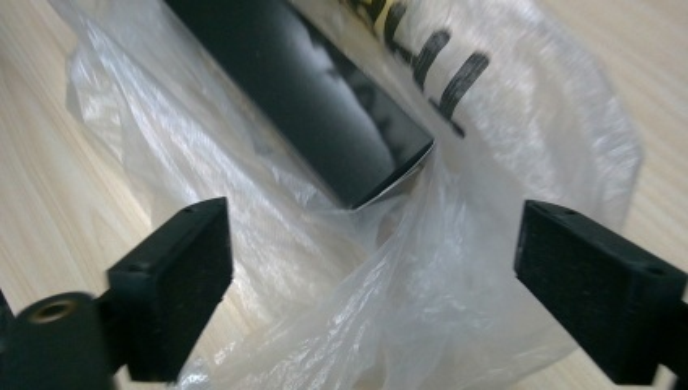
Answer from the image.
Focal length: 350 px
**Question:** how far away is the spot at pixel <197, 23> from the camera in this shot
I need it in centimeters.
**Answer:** 19.5 cm

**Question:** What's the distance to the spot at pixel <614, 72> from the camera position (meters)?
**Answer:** 0.211 m

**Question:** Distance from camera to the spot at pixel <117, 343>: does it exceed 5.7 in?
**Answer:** no

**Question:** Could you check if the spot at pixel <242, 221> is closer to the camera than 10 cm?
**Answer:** no

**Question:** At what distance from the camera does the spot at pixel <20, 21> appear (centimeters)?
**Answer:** 26.1 cm

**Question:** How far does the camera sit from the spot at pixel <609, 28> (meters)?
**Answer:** 0.219 m

